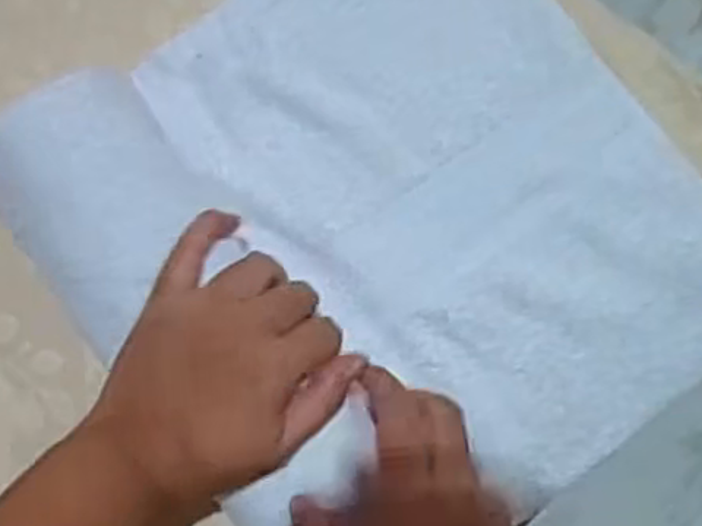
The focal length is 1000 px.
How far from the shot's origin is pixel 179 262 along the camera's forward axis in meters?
0.456

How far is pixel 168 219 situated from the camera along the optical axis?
0.481 metres

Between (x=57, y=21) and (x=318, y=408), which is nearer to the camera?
(x=318, y=408)

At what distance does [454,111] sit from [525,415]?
6.45 inches

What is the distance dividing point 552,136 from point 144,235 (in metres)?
0.221

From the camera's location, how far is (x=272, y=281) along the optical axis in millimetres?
471

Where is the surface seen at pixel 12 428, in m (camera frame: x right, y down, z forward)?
(-0.180, 0.089, 0.513)

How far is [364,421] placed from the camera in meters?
0.471

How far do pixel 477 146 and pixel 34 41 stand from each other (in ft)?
0.815

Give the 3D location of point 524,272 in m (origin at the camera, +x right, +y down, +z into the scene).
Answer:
(0.087, 0.005, 0.544)

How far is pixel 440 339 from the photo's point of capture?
0.530m

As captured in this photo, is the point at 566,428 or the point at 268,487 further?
the point at 566,428

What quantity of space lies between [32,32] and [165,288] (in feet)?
0.628

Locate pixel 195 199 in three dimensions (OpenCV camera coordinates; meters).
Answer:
(-0.078, -0.032, 0.494)

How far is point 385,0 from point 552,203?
13.7 centimetres

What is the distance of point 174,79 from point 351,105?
0.094 meters

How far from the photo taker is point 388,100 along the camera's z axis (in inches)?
21.02

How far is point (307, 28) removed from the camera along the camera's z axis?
53.5 cm

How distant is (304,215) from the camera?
0.525m

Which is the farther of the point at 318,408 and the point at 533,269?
the point at 533,269

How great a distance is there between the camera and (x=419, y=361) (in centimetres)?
52.9
